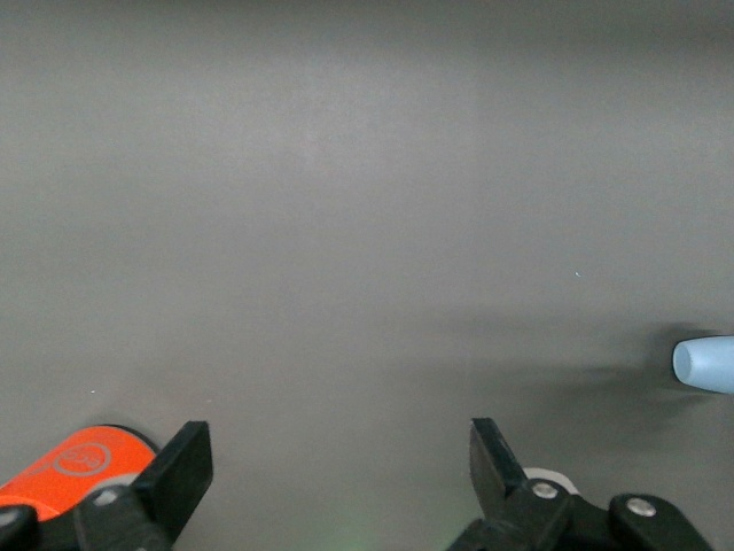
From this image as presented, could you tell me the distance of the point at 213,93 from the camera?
0.578 metres

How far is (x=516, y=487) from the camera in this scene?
11.6cm

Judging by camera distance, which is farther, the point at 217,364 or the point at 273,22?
the point at 217,364

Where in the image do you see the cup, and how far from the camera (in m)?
[705, 362], 0.532 m

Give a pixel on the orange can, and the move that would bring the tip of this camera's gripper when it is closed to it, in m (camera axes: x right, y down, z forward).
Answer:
[80, 459], offset (-0.377, 0.177, 0.424)

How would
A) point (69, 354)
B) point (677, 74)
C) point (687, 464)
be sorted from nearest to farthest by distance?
point (677, 74) < point (687, 464) < point (69, 354)

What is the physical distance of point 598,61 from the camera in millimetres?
531

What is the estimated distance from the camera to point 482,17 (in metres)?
0.533

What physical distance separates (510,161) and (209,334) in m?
0.476

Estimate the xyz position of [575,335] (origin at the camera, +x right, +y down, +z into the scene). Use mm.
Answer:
(274, 74, 592)

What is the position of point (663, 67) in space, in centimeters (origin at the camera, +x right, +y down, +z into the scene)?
(34.9, -25.4, 52.5)

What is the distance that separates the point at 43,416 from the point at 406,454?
1.869 feet

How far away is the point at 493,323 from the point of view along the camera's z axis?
0.599m

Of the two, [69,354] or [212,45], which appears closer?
[212,45]

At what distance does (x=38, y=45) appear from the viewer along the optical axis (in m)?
0.587

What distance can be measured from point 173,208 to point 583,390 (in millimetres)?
616

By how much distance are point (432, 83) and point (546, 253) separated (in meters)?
0.260

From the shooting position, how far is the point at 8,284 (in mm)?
655

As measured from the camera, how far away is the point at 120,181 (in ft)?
2.005
